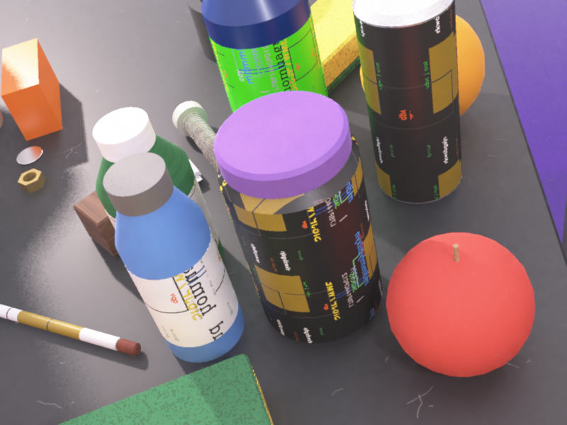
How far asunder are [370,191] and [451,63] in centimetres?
11.1

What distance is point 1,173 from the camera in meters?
0.573

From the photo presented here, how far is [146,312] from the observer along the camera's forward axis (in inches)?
17.41

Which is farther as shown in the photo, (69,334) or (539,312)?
(69,334)

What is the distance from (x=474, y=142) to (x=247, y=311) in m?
0.191

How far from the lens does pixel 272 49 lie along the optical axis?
0.446 meters

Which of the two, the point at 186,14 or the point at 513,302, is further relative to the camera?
the point at 186,14

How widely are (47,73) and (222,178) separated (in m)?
0.332

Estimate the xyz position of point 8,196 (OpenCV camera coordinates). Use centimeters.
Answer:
(-20.5, -1.2, 55.1)

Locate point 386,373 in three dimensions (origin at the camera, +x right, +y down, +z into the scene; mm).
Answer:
(53, 83, 380)

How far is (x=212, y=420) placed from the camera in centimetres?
34.2

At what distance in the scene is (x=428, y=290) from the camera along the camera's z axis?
33.6 centimetres

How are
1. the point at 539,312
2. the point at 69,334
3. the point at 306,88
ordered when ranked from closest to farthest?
the point at 539,312 → the point at 69,334 → the point at 306,88

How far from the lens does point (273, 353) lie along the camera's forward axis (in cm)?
40.3

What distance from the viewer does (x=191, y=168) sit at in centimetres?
41.1

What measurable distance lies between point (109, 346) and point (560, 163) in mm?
1482

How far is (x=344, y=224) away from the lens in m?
0.343
